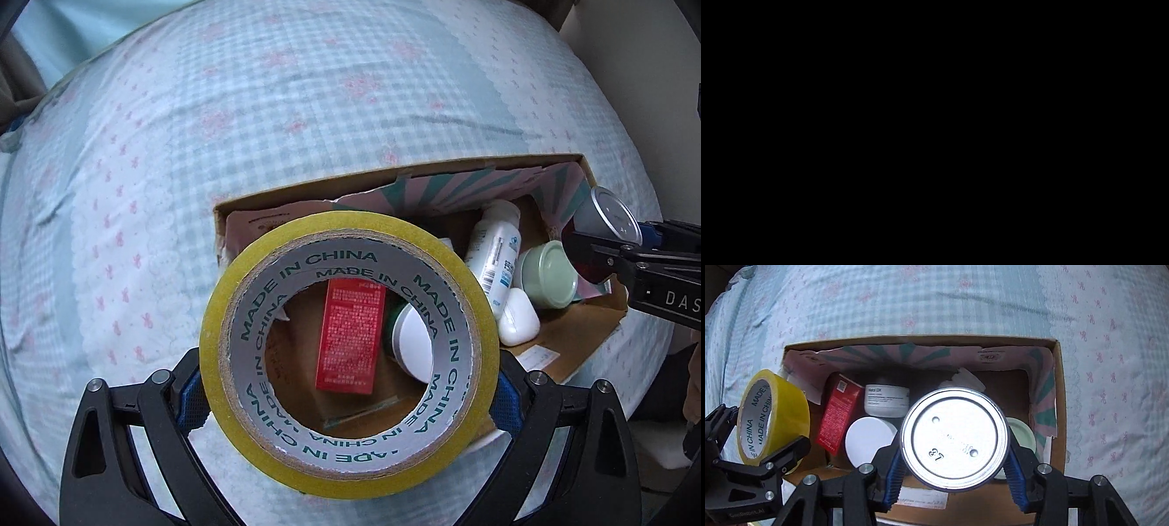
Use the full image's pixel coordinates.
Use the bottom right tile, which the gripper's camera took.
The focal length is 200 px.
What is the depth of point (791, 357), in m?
0.186
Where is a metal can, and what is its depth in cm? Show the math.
Location: (955, 440)
Edges: (899, 440), (1010, 440)
Apparent span = 1010 - 899 = 111 px
Real span ≈ 5.1 cm
Distance = focal length · real span / apparent span = 200 · 5.1 / 111 = 9.2 cm
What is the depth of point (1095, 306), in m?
0.238
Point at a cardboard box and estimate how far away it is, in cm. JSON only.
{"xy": [1058, 418], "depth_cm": 14.3}
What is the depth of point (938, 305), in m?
0.263
